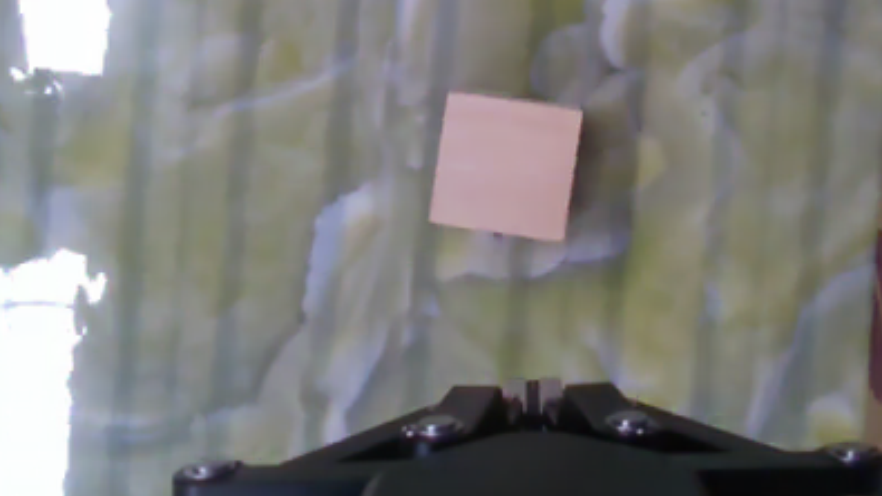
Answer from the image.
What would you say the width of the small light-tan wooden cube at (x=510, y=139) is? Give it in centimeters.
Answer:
5.0 cm or so.
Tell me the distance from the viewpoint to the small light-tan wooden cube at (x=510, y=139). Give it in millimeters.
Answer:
Approximately 367 mm.
